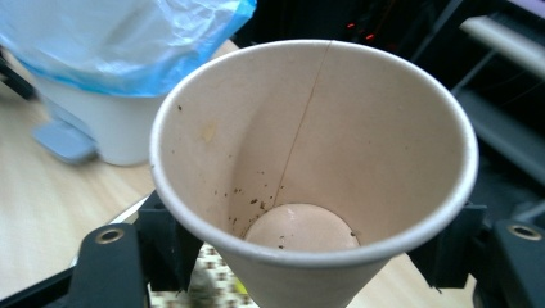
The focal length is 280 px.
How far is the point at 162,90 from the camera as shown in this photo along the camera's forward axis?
255 millimetres

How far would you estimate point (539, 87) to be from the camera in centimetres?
145.5

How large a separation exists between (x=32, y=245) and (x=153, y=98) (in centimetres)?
18.8

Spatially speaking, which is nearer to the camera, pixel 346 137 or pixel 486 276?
pixel 486 276

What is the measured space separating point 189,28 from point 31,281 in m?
0.272

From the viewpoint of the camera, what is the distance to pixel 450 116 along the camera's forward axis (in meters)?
0.065

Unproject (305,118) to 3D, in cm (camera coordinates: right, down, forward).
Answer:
(1.3, -1.4, 11.2)

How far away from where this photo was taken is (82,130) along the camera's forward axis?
1.104ft

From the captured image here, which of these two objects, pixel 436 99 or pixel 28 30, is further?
pixel 28 30

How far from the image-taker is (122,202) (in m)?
0.330

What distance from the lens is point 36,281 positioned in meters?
0.257

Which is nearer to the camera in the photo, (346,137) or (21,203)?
(346,137)

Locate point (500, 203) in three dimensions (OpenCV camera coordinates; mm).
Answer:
(1355, 295, 1642)

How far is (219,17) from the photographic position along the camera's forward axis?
0.253 meters

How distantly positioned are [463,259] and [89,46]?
273mm

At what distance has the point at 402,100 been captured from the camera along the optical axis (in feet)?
0.263

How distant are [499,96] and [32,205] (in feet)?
6.815

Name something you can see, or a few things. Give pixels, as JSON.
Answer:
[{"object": "matt paper cup", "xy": [309, 159]}]
